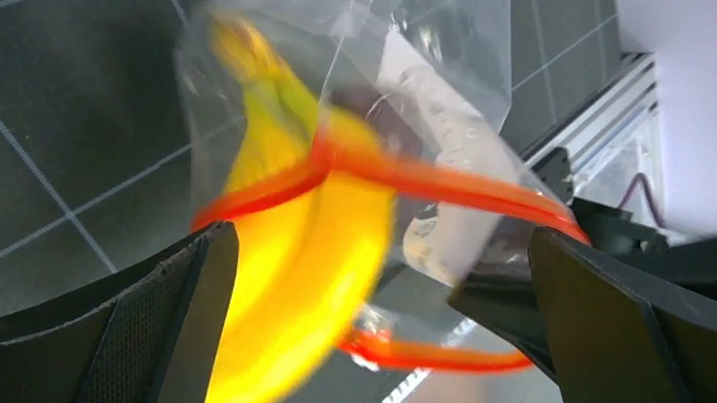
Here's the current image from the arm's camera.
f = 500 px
<question>Tell me whether the banana near (292, 250) is left or right of the end effector.</question>
<answer>left</answer>
